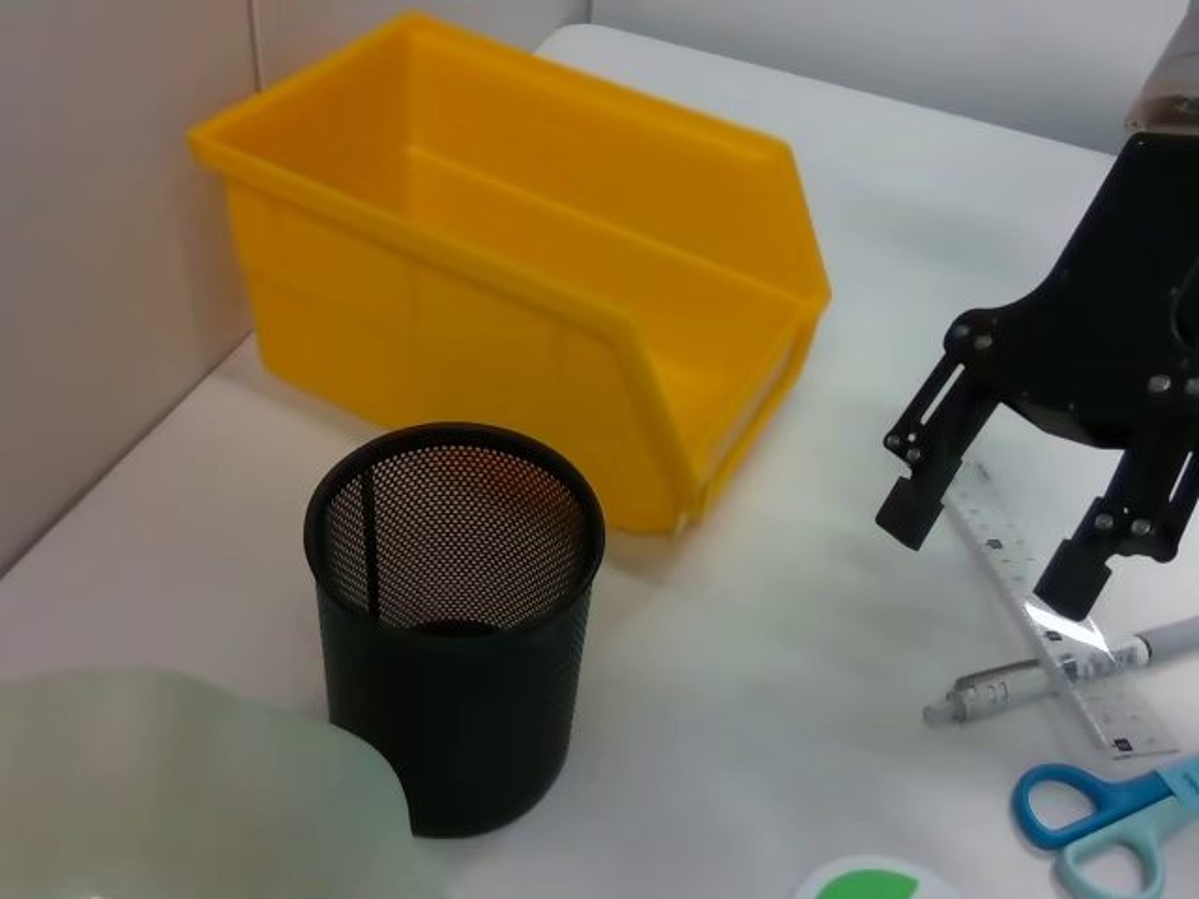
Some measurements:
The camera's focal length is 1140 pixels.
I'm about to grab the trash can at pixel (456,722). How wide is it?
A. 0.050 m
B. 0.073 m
B. 0.073 m
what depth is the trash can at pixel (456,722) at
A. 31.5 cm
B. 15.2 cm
A. 31.5 cm
